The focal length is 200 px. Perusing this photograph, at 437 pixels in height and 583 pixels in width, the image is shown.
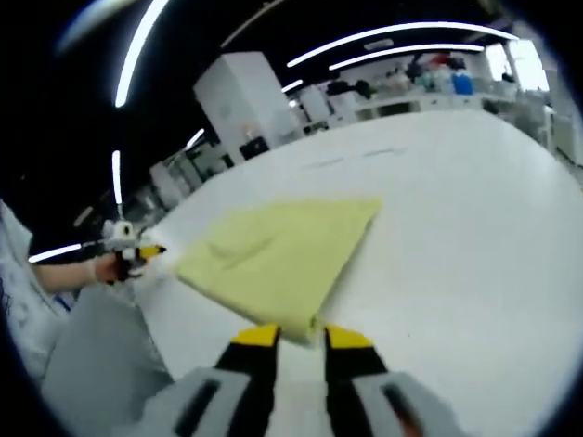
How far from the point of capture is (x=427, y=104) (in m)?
1.47

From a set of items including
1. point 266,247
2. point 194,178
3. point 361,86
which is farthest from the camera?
point 194,178

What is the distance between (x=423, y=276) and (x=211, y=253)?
13.84 inches

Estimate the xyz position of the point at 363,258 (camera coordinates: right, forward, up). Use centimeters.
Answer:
(7.5, 18.9, -4.1)

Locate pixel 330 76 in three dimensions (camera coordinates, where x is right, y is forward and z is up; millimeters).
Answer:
(1118, 4761, 4429)

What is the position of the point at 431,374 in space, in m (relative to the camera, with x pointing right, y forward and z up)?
(0.090, 0.070, -0.099)

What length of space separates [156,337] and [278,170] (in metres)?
0.63

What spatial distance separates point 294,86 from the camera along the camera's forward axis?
5043 mm

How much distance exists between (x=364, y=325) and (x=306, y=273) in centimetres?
8.6

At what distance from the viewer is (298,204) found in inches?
14.08

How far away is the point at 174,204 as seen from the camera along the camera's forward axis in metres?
5.27

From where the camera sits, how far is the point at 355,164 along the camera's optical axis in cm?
42.4

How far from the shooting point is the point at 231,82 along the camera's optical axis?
2363 millimetres

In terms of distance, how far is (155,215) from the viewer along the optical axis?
4.83m

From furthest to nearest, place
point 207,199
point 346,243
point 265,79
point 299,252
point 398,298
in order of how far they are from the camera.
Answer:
1. point 265,79
2. point 207,199
3. point 299,252
4. point 346,243
5. point 398,298

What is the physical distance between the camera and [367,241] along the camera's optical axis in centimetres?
20.7

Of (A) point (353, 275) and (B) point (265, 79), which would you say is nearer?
(A) point (353, 275)

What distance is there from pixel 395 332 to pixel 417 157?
0.35 m

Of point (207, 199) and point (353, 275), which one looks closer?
point (353, 275)

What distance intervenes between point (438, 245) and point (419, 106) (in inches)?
90.13

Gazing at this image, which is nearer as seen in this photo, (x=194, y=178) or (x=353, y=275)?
(x=353, y=275)

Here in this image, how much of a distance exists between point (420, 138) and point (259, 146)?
259.0 centimetres

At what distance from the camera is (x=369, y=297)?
148 millimetres
